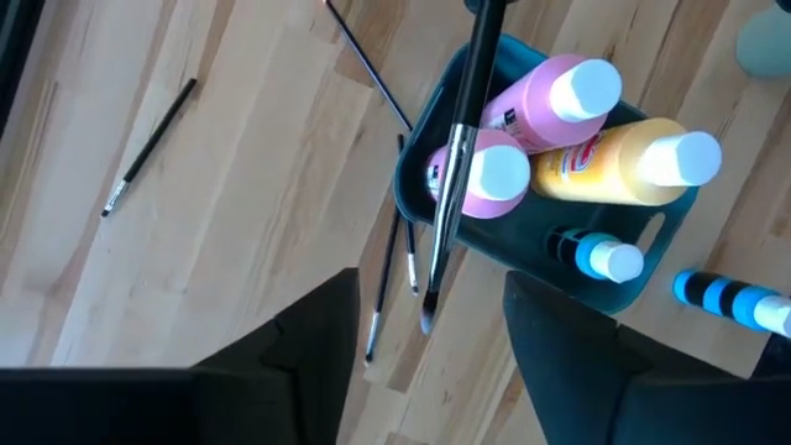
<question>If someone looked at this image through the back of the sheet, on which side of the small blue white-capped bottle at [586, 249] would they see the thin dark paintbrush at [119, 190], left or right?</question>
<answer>right</answer>
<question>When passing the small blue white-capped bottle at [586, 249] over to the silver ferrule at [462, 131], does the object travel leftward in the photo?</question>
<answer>yes</answer>
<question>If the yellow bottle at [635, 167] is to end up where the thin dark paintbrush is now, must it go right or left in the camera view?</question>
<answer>left</answer>
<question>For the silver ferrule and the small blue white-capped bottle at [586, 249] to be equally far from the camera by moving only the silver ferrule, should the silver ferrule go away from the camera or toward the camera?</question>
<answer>away from the camera</answer>
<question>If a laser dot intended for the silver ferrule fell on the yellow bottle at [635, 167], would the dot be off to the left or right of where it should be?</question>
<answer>right</answer>
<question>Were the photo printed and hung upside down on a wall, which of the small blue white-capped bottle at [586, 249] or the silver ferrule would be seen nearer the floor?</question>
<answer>the silver ferrule</answer>
